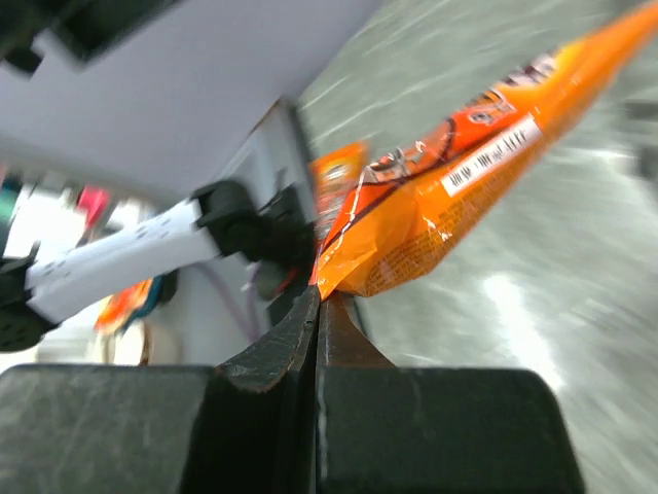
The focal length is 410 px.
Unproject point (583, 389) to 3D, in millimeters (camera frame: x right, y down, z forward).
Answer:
(179, 105, 291)

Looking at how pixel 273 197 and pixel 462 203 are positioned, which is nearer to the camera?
pixel 462 203

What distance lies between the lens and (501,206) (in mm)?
373

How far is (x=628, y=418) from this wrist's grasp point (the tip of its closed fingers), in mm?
254

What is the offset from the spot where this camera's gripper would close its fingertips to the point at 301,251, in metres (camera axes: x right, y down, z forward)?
(-0.042, -0.010, 0.392)

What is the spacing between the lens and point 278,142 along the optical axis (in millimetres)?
677

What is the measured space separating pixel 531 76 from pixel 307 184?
1.482ft

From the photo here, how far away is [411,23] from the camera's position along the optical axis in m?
0.528

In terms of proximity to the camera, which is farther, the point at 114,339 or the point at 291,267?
the point at 114,339

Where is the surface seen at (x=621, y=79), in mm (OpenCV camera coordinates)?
(233, -135, 327)

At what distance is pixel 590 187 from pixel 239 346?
49.6cm

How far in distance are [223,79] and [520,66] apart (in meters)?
0.456

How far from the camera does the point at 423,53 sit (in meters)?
0.497

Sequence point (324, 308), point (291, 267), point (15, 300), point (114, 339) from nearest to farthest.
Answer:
point (324, 308) → point (15, 300) → point (291, 267) → point (114, 339)

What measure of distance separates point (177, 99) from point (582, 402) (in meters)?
0.673

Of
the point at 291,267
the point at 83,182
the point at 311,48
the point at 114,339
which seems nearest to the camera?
the point at 291,267

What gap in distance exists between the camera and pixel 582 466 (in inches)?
10.99

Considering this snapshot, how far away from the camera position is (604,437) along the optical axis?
275 mm

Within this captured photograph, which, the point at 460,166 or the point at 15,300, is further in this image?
the point at 15,300

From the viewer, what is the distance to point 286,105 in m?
0.693

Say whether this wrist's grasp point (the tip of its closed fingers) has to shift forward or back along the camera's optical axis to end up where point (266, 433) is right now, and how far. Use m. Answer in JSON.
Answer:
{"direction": "back", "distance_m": 0.097}

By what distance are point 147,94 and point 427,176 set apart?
25.11 inches

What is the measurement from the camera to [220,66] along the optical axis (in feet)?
2.077

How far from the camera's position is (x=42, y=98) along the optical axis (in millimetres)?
599

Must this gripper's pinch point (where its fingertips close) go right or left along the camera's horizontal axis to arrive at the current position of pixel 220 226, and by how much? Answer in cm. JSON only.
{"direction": "left", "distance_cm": 12.5}

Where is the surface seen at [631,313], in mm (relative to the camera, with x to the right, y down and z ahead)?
(208, 48, 282)

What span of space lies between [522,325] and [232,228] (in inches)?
12.25
